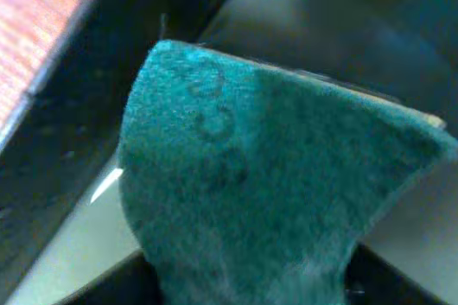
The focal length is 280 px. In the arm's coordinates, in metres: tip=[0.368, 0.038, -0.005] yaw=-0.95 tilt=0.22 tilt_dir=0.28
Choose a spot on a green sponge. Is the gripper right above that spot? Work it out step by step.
Green sponge: at (263, 172)
Spot straight below the gripper: (253, 254)
Gap right in the image ≈ 0.001 m
Gap up in the image ≈ 0.035 m
Image right, in the arm's axes = (cos(yaw), sin(yaw)) = (cos(-0.95), sin(-0.95)) = (0.582, -0.813)
Image up, in the arm's axes = (-sin(yaw), cos(yaw)) = (0.813, 0.582)
Move = gap right × image right + gap up × image up = 0.001 × (0.582, -0.813) + 0.035 × (0.813, 0.582) = (0.029, 0.020) m
New position = tip + move = (0.368, 0.038) + (0.029, 0.020) = (0.397, 0.058) m
Distance to move = √(0.029² + 0.020²) = 0.035 m
Lined up (within 0.02 m)? 0.035 ≥ 0.02, so no
